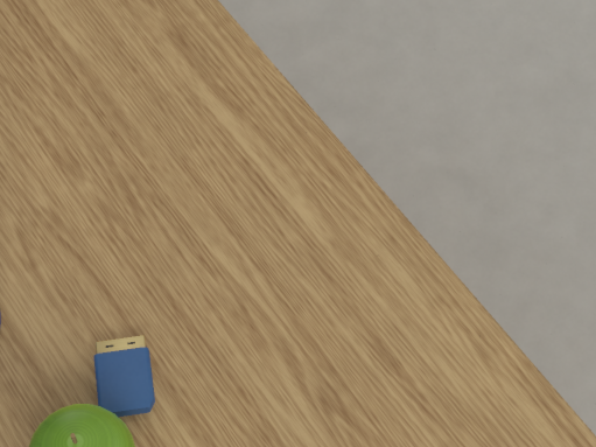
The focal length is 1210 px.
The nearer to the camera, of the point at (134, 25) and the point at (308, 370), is the point at (308, 370).
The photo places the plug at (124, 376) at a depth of 73.5 cm.
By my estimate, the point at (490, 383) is 75.1 cm from the camera.
